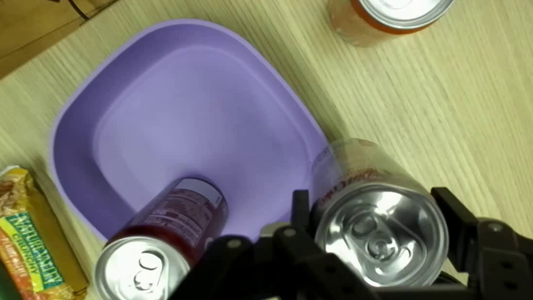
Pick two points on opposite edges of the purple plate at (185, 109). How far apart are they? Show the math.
True span: about 18.3 cm
Edge pixels: (96, 233), (271, 66)
Span in the image = sqrt((271 - 96)^2 + (233 - 66)^2) = 242 px
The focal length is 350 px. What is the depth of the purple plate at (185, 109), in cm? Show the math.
Distance = focal length * true span / span in the image = 350 * 18.3 / 242 = 26.5 cm
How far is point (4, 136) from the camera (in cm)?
27.8
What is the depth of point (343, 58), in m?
0.273
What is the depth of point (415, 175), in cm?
29.9
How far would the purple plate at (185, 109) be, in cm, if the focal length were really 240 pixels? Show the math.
Distance = focal length * true span / span in the image = 240 * 18.3 / 242 = 18.1 cm
